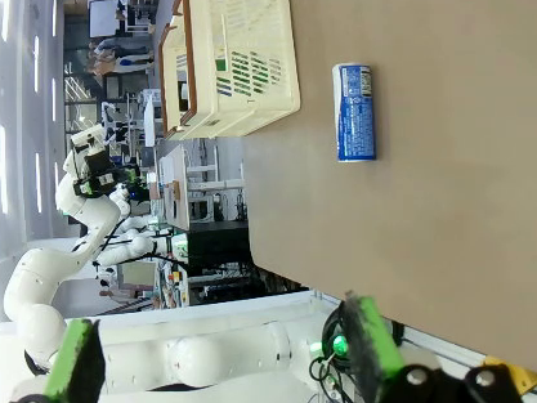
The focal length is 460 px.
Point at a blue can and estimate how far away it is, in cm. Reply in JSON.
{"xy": [356, 110], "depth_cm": 59.4}
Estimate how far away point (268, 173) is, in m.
1.034
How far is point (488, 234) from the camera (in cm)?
42.0
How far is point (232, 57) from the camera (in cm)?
79.7
